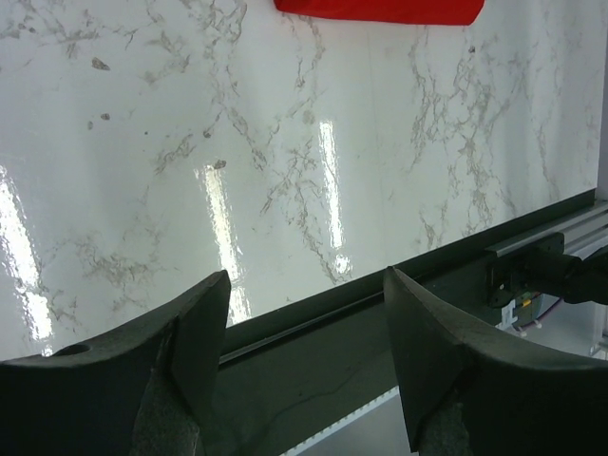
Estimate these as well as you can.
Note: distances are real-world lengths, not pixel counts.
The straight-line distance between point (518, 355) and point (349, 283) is 33 centimeters.
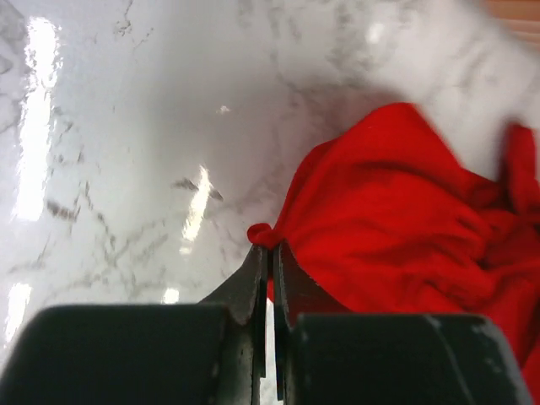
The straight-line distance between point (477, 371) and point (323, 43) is 18 centimeters.
